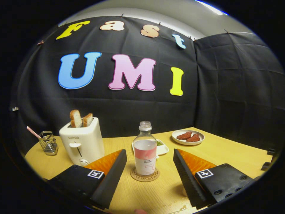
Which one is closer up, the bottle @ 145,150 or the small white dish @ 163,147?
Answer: That would be the bottle.
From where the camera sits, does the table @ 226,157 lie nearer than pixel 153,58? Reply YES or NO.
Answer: YES
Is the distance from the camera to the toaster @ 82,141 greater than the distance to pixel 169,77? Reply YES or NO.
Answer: NO
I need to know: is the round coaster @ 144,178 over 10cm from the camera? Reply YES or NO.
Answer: YES
